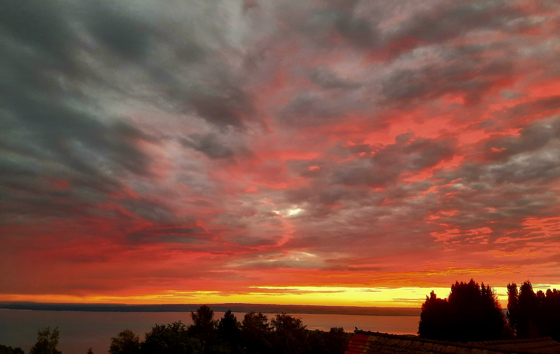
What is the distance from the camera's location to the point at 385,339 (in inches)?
742

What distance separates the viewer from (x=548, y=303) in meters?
59.9

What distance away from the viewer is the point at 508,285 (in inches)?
2633

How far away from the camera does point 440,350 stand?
1602cm

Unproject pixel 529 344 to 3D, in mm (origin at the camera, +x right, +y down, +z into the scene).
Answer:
(16615, 11146, 21719)

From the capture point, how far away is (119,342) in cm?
7888

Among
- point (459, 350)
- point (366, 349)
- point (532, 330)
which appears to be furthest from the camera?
point (532, 330)

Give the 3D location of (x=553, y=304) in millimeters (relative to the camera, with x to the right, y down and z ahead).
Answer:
(49499, 23218, 59031)

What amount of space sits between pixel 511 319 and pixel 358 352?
62.6m

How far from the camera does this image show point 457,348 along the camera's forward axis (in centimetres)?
1570

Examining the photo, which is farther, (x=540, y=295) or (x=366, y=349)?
(x=540, y=295)

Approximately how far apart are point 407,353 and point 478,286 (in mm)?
55780

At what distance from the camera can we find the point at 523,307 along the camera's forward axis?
62406 mm

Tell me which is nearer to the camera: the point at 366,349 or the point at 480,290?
the point at 366,349

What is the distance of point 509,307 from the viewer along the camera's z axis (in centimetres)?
6500

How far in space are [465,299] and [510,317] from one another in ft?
38.8

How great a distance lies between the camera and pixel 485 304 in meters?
58.2

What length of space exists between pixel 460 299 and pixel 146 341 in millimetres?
55274

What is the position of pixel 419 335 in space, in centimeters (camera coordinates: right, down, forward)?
(2699, 3073, 6297)

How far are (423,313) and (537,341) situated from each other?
43.4 metres

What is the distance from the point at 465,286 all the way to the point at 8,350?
86278 millimetres

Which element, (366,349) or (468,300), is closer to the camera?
(366,349)

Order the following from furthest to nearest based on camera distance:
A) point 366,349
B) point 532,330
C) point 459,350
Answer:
point 532,330 > point 366,349 > point 459,350
